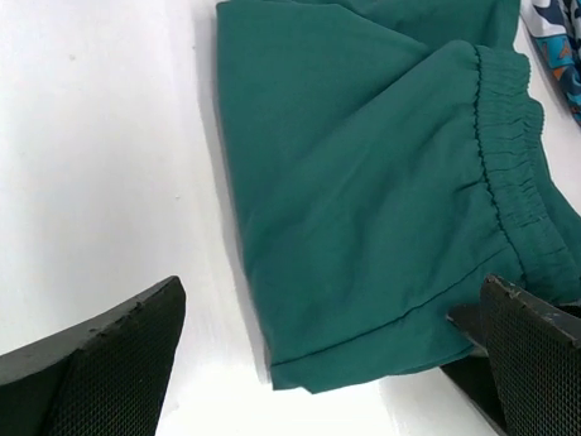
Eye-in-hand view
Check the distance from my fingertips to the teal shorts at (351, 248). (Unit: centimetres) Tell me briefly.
About 18.2 cm.
